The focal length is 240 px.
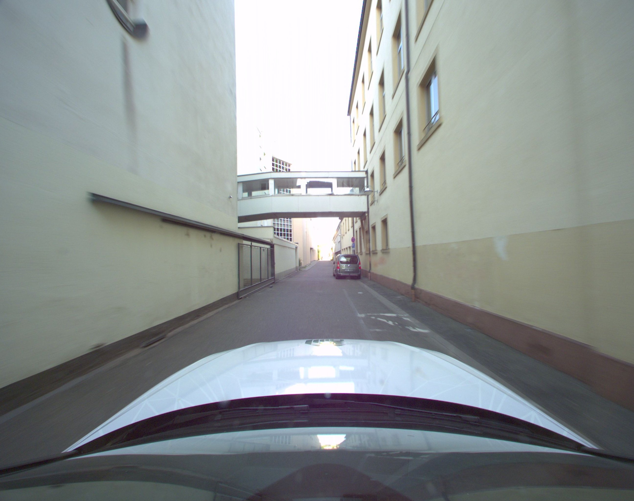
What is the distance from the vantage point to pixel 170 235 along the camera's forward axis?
4838 mm

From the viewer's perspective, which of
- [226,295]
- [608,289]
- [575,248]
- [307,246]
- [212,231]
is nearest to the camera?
[608,289]

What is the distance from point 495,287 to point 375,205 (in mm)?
10050

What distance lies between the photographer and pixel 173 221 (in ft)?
16.2

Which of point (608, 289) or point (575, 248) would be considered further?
point (575, 248)

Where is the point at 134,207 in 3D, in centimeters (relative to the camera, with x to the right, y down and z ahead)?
(-309, -67, 392)

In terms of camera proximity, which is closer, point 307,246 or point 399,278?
point 399,278

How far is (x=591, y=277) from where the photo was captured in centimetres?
248

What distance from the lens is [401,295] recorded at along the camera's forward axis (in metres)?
9.05

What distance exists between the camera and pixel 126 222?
3.76 m

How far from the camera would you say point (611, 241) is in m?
2.30

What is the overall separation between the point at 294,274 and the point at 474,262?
61.0 ft

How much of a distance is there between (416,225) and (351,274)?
9381mm

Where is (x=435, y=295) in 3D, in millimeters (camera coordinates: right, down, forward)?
(3013, 1205, 6249)

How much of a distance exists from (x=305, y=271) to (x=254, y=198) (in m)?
12.9

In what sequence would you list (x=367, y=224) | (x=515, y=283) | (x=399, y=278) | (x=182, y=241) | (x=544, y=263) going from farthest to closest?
1. (x=367, y=224)
2. (x=399, y=278)
3. (x=182, y=241)
4. (x=515, y=283)
5. (x=544, y=263)

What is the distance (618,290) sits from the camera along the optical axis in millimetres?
2258

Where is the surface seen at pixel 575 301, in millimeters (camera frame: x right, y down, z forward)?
(2948, 605, 2751)

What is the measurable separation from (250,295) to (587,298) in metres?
9.65

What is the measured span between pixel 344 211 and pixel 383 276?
5409 millimetres

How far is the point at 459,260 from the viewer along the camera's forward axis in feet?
16.8

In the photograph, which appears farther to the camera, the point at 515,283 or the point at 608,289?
the point at 515,283

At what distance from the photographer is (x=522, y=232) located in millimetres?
3489
